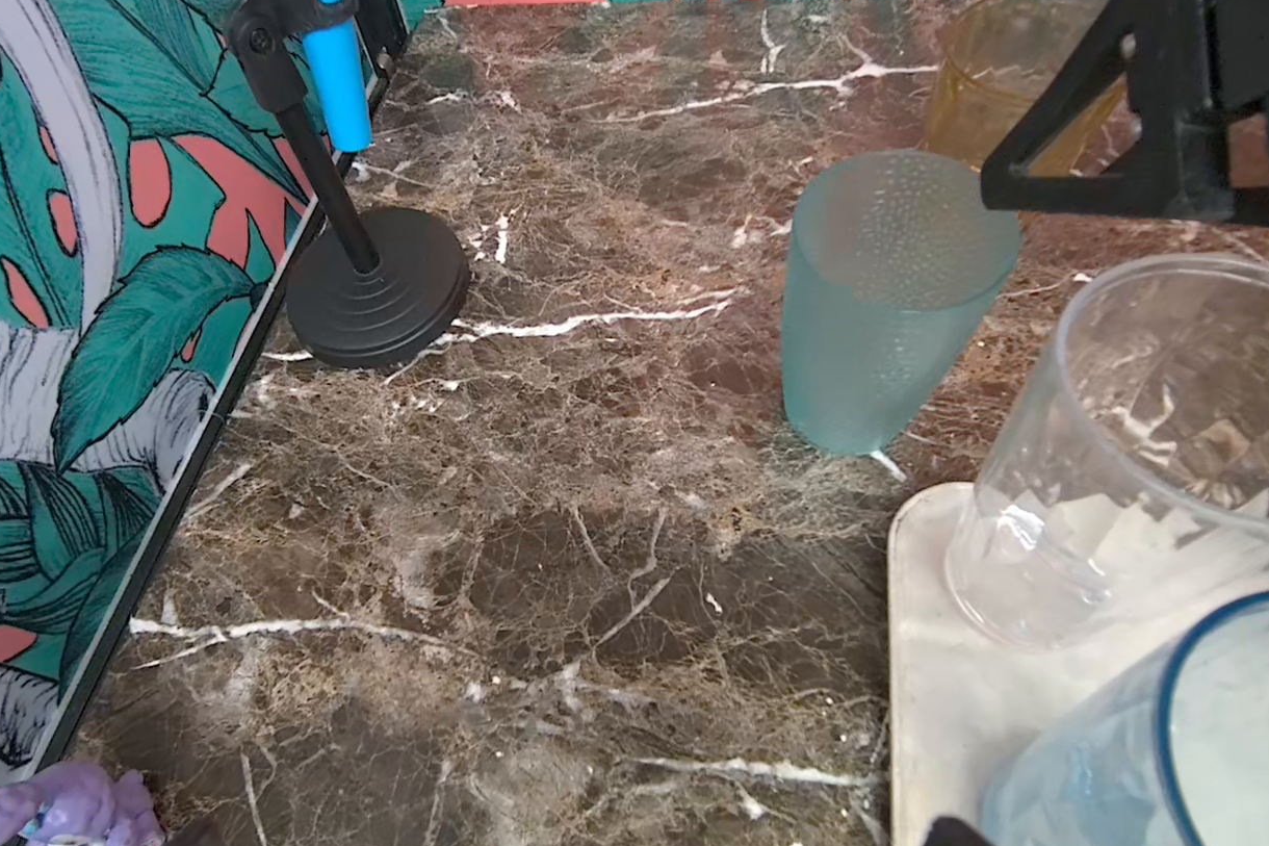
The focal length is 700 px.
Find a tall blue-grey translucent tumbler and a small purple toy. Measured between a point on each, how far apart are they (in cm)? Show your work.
Tall blue-grey translucent tumbler: at (901, 258), depth ≈ 25.6 cm
Small purple toy: at (82, 818), depth ≈ 26.8 cm
Offset across the image ≈ 36.5 cm
Depth offset = 26.8 − 25.6 = 1.2 cm
Straight-line distance = √(offset across the image² + depth offset²) = √(36.5² + 1.2²) = 36.5 cm
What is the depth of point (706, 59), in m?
0.511
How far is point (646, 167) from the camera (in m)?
0.466
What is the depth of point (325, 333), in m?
0.414
